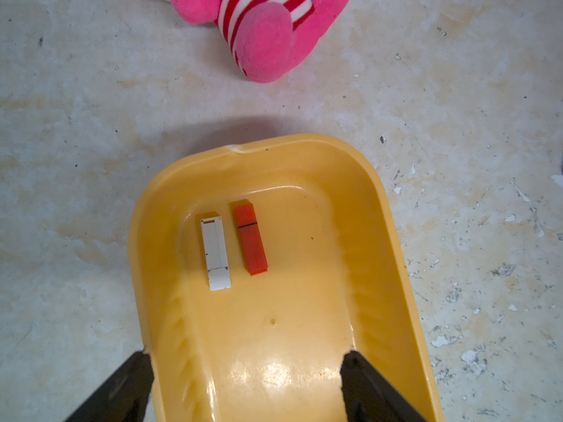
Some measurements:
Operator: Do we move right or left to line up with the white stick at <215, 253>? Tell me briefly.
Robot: Easy: left.
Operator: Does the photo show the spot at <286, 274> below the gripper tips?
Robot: No.
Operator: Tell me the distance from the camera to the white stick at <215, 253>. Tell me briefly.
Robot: Somewhere near 20.2cm.
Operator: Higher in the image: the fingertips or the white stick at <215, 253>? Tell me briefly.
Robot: The white stick at <215, 253> is higher in the image.
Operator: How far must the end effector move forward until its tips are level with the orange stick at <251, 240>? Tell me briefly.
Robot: Estimated 11.5cm.
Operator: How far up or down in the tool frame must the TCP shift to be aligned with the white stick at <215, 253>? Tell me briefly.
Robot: Move 2.5cm down.
